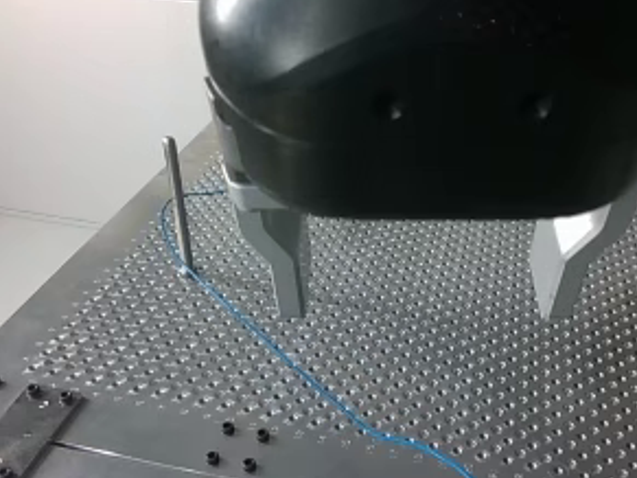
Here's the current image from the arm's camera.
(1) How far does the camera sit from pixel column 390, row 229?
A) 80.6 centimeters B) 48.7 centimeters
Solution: A
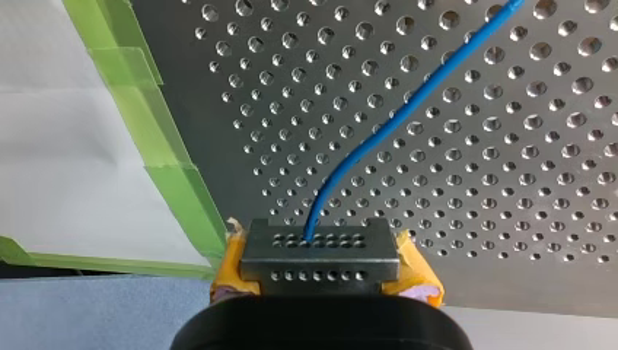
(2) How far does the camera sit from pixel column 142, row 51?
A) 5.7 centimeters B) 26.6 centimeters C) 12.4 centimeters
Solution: B
